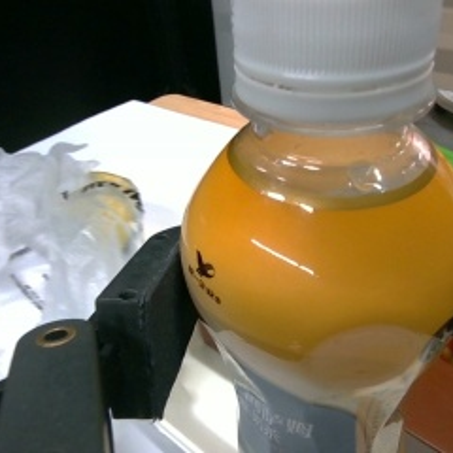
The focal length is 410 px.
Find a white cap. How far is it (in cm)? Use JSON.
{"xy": [335, 55], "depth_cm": 5.7}
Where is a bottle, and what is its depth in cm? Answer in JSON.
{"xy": [333, 236], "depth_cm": 6.4}
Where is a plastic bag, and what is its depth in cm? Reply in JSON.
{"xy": [21, 240], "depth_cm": 37.8}
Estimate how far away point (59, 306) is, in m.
0.215
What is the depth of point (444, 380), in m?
0.219
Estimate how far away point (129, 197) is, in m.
0.312
